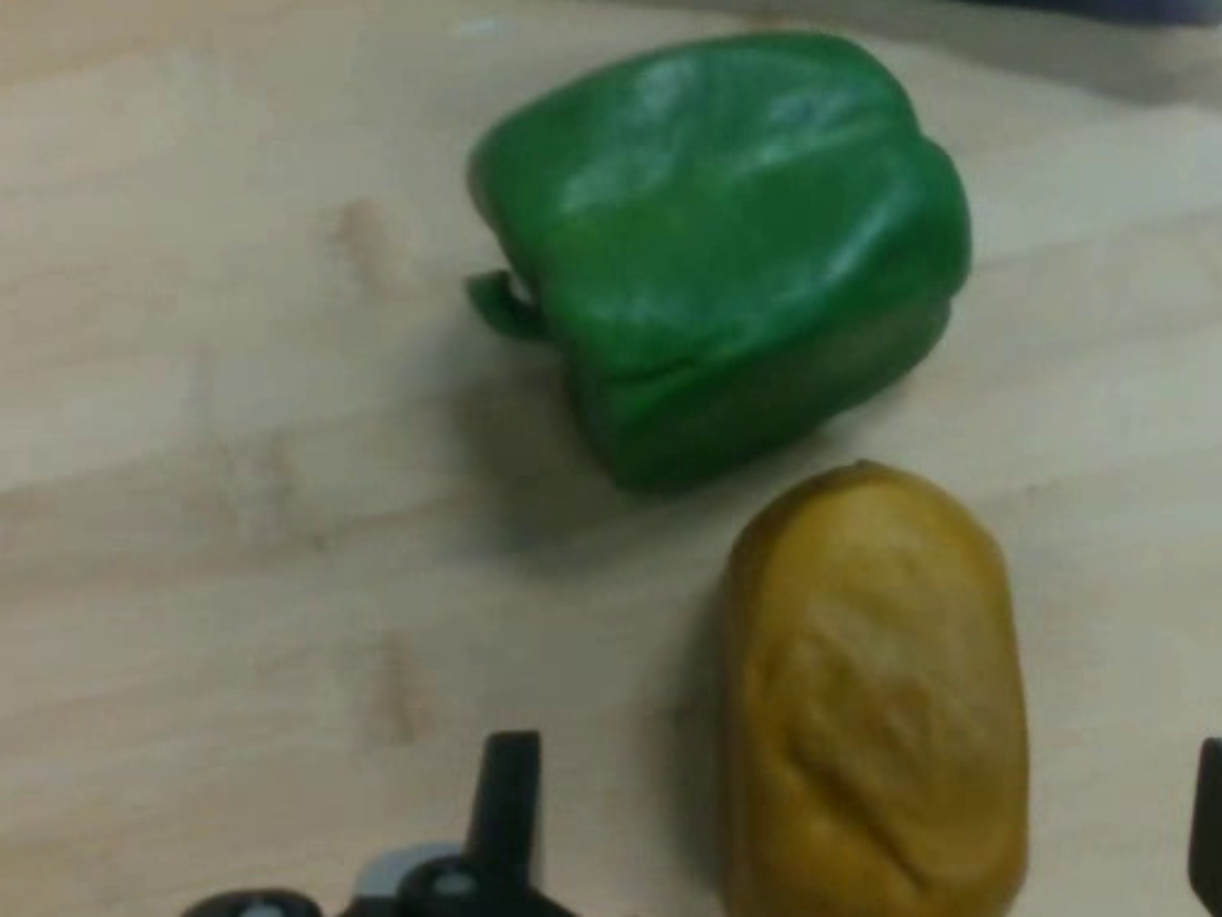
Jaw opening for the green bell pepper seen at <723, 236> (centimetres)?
7.5 centimetres
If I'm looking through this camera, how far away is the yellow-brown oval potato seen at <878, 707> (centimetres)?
23.1 centimetres
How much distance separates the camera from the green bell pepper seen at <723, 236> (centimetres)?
24.9 centimetres
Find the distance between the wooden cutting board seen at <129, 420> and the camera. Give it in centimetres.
31.8 centimetres
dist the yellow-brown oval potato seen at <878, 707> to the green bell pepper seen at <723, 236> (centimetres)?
8.3 centimetres
